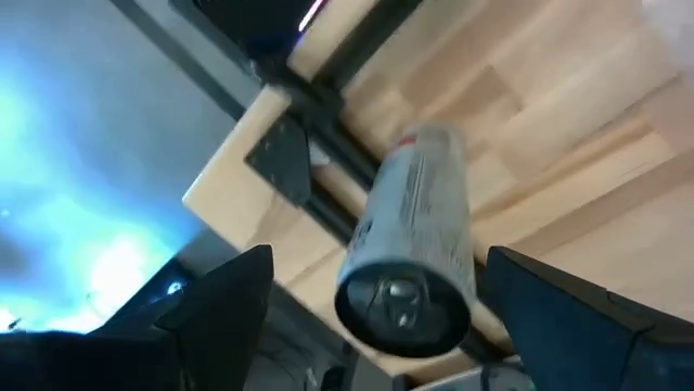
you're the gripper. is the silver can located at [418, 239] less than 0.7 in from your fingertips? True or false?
False.
